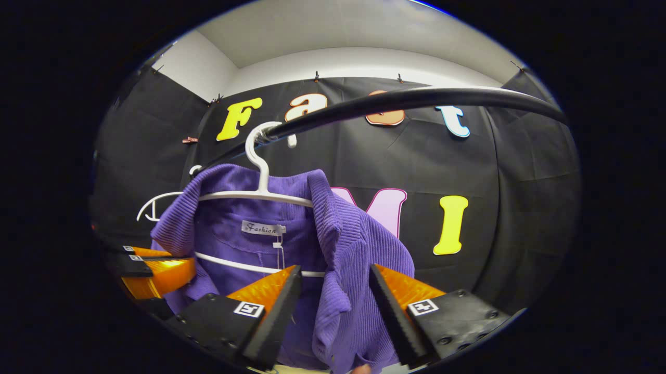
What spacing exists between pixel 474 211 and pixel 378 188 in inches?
19.17

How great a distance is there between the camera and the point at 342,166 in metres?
0.674

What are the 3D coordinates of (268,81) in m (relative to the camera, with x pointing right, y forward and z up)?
(-0.478, 0.896, 0.904)

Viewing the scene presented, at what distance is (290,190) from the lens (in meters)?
0.189

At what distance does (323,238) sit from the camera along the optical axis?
0.402 ft

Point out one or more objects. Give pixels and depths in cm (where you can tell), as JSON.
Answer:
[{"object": "rail", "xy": [416, 98], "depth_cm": 8.4}, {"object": "empty hanger", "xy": [163, 195]}]

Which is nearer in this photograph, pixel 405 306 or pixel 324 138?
pixel 405 306

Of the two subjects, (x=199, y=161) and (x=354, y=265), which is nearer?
(x=354, y=265)

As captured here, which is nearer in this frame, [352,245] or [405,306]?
[405,306]

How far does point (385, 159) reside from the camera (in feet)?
2.140

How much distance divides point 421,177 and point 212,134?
1.172 metres

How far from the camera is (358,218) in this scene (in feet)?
0.539

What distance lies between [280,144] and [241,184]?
626mm

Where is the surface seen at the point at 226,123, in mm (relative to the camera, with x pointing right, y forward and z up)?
(-662, 790, 469)

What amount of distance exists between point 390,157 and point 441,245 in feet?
1.579

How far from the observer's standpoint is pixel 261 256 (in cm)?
17.8

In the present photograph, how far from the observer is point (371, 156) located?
0.664 meters

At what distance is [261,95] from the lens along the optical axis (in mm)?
820
